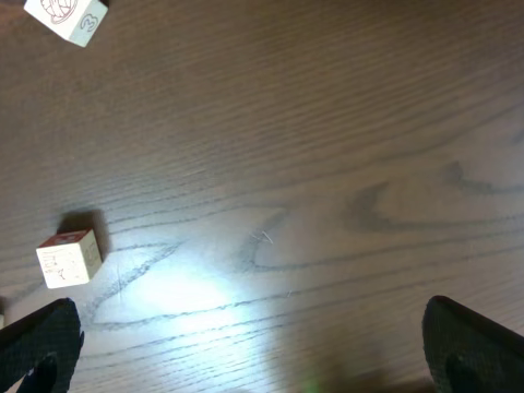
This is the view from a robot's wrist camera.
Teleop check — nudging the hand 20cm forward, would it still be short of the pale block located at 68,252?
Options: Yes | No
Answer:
No
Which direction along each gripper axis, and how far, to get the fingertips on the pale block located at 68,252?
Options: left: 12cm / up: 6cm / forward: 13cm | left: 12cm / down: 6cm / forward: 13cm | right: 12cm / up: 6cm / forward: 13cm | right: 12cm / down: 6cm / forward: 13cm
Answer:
left: 12cm / down: 6cm / forward: 13cm
